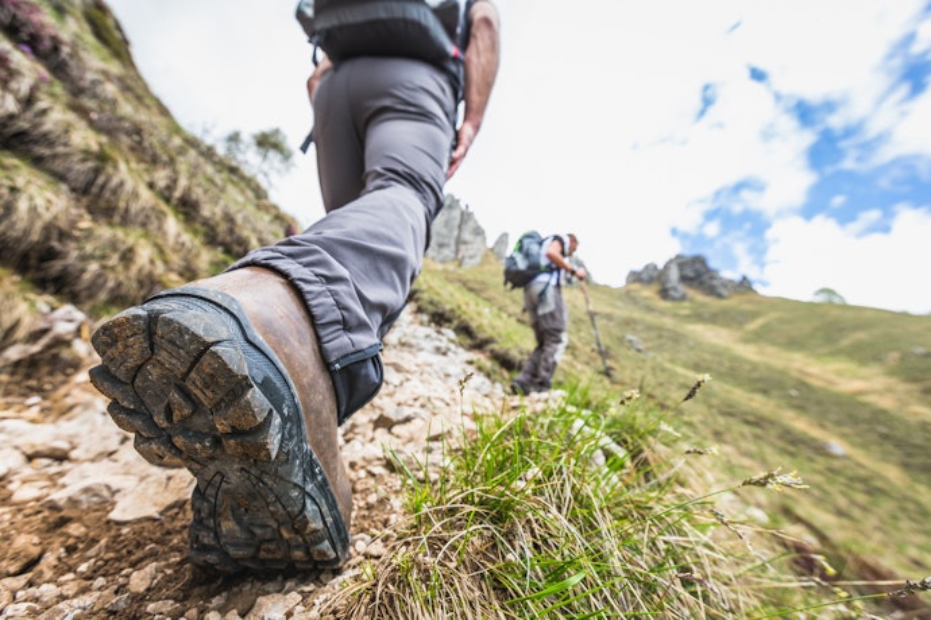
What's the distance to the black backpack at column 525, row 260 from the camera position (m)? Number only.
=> 3.88
